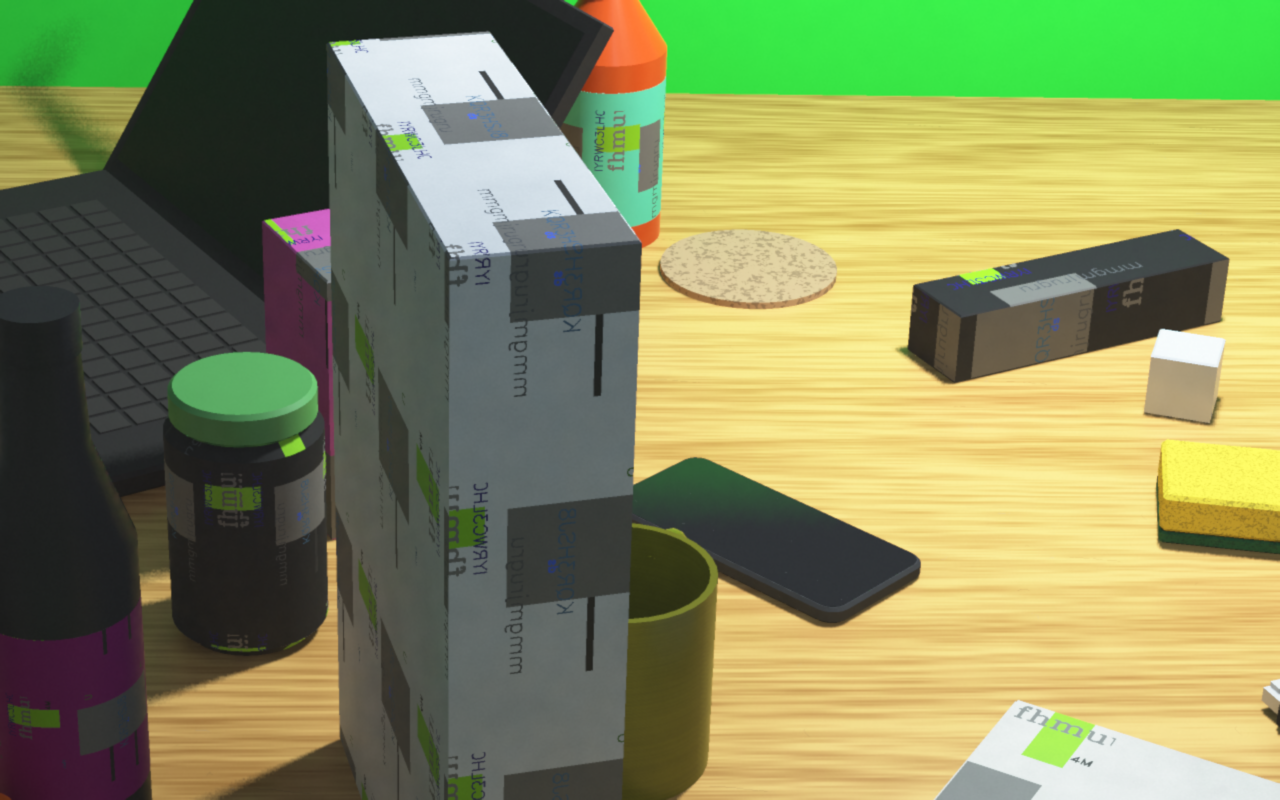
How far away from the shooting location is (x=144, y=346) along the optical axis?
1.415 metres

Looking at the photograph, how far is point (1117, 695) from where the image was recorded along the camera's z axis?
117.8cm

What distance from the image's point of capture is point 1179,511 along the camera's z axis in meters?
1.286

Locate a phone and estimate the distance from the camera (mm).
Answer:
(774, 540), 1269 mm

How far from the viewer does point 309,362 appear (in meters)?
1.251

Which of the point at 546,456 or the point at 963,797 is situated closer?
the point at 546,456

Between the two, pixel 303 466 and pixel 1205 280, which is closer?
pixel 303 466

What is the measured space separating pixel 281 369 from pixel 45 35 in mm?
667

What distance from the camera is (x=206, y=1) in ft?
5.248

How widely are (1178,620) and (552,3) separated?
43.1 centimetres

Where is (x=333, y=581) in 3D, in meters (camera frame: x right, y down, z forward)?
(-0.137, 0.081, 1.239)

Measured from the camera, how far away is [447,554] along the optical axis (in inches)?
34.59

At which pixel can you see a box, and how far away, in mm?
(1066, 304), 1451 mm

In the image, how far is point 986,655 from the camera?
3.945 ft

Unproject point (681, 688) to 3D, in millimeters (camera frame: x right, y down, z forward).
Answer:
(16, 112, 1079)

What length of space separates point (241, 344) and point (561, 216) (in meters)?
0.590

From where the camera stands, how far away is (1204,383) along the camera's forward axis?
1395 millimetres

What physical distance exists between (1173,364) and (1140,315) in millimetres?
89
